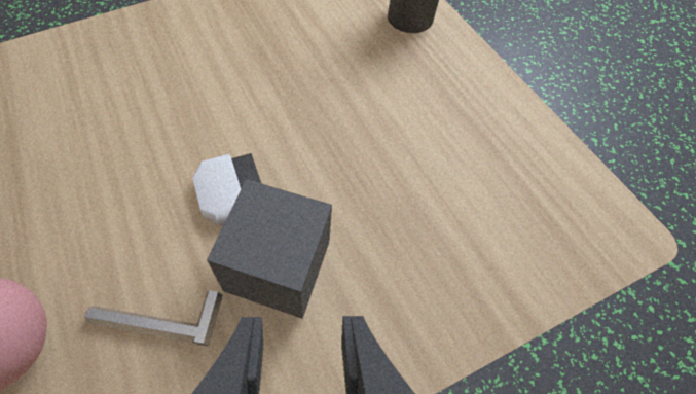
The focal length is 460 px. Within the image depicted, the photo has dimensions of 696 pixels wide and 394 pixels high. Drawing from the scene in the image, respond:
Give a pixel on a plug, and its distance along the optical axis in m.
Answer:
(222, 184), 0.216 m

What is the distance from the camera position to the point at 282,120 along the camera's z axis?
25.0 cm

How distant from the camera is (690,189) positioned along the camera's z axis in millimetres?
244

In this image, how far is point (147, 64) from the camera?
264 mm

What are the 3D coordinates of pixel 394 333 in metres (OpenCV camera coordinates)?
(0.019, 0.057, 0.198)

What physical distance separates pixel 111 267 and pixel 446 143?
17.7 cm

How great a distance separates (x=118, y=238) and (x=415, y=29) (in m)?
0.21

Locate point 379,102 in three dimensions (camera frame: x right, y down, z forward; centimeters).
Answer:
(1.8, -5.4, 26.0)

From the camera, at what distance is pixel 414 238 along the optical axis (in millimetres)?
220

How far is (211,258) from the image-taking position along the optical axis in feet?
0.55

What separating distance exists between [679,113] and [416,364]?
8.20 inches

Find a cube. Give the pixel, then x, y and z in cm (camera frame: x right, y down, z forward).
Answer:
(271, 247), at (-2.9, 1.9, 17.3)

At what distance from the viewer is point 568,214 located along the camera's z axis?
0.761 ft

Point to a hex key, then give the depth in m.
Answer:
(161, 324), 0.186 m

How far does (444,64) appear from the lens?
0.28m

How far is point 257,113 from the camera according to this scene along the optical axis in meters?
0.25

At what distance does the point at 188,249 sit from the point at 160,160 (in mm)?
54
